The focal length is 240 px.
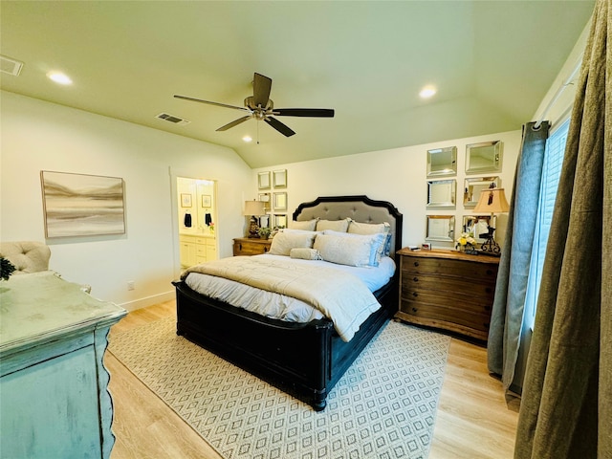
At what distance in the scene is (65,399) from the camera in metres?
0.70

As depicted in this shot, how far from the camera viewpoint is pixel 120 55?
6.83 ft

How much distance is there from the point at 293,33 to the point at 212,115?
5.90 ft

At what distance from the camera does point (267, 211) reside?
505 cm

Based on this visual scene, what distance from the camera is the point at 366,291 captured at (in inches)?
90.3

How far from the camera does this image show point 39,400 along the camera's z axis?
66 centimetres

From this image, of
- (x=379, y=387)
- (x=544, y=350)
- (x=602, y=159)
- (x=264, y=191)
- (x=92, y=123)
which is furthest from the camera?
(x=264, y=191)

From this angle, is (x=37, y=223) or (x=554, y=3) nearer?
(x=554, y=3)

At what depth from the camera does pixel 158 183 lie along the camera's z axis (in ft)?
12.2

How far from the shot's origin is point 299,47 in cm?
197

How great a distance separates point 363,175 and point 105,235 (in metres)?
3.75

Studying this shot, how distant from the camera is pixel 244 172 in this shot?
501 centimetres

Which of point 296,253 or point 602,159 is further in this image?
point 296,253

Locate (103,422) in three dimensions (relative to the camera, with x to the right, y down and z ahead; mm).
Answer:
(-649, 618, 785)

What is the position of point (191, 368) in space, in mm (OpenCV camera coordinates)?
(-1045, 1273, 2238)

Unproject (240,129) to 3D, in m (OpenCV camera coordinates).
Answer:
(-1.02, -1.56, 3.81)

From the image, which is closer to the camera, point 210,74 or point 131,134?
point 210,74

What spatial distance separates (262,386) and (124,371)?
128cm

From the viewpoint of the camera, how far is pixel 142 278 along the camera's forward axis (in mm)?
3646

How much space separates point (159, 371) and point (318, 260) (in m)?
1.94

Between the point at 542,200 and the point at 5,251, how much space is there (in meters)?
4.74

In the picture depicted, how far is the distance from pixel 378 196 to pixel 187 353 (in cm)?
317

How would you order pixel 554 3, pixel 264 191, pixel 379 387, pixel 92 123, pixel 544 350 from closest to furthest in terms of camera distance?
pixel 544 350
pixel 554 3
pixel 379 387
pixel 92 123
pixel 264 191
